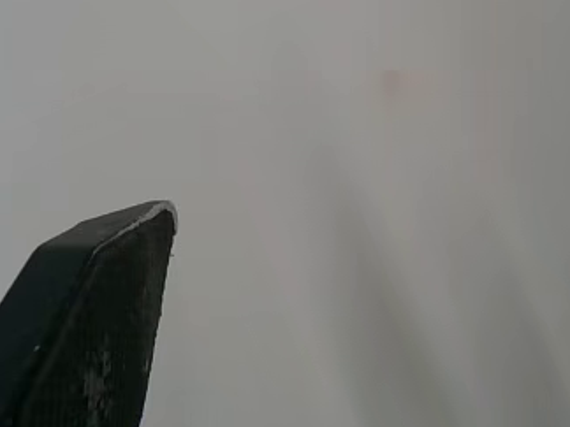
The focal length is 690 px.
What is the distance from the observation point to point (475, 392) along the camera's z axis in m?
0.159

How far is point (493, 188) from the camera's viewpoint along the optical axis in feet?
0.536

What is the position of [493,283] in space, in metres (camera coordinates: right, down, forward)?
(0.049, 0.016, 0.161)

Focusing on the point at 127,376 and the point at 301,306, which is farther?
the point at 301,306

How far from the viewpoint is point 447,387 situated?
6.36 inches

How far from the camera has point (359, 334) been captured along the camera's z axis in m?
0.171

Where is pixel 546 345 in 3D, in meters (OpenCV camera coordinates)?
(0.059, 0.030, 0.153)

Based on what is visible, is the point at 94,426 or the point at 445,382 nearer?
the point at 94,426

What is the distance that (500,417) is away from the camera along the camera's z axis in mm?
155

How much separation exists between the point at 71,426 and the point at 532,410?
4.55 inches

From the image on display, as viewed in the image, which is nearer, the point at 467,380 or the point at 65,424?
the point at 65,424

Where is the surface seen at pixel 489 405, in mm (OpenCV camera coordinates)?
(47, 43, 157)

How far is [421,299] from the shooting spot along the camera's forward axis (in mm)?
167

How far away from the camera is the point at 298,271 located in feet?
0.588

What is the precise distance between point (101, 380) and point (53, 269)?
12mm

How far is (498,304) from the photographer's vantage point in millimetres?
159

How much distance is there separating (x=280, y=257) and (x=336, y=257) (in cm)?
1.5

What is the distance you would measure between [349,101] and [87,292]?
4.84 inches

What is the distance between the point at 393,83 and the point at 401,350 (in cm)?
6.8

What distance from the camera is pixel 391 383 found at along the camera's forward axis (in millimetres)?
166

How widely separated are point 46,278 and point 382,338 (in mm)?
110
